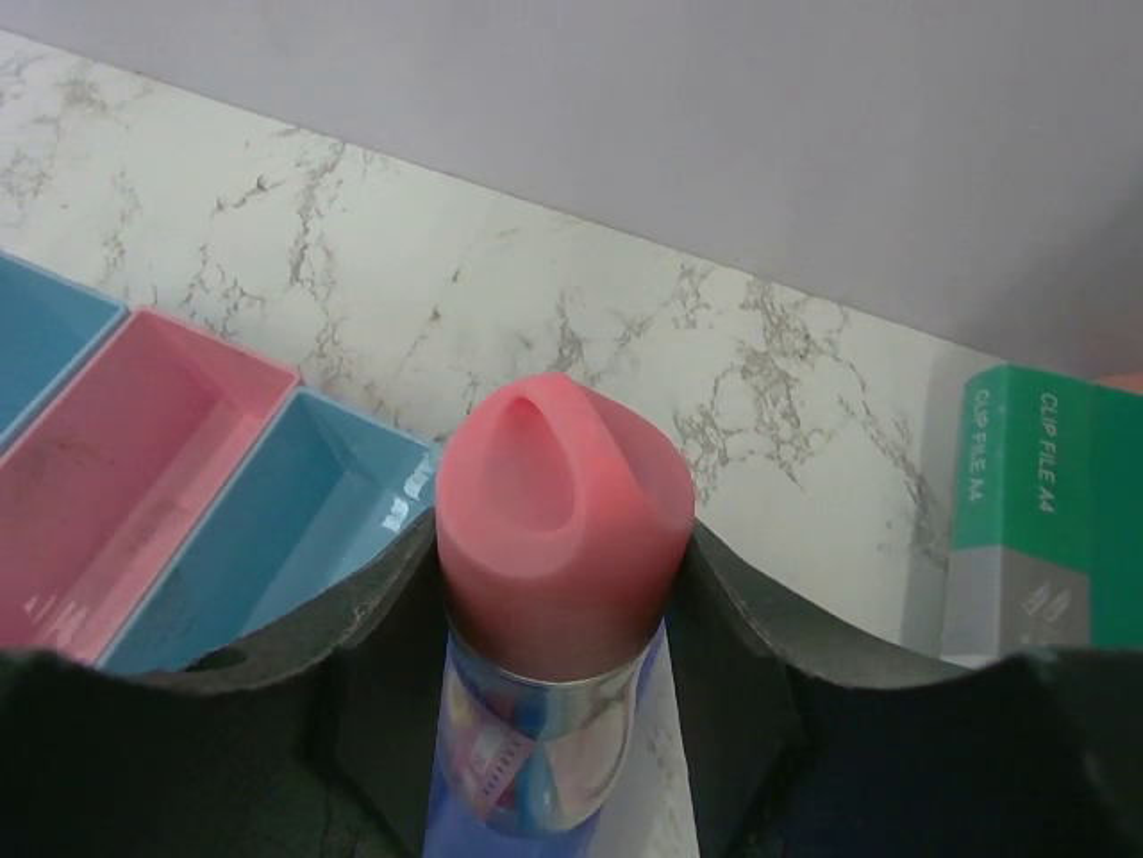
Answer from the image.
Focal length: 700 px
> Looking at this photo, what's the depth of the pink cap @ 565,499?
10.4 centimeters
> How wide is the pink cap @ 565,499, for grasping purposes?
4.0 centimeters
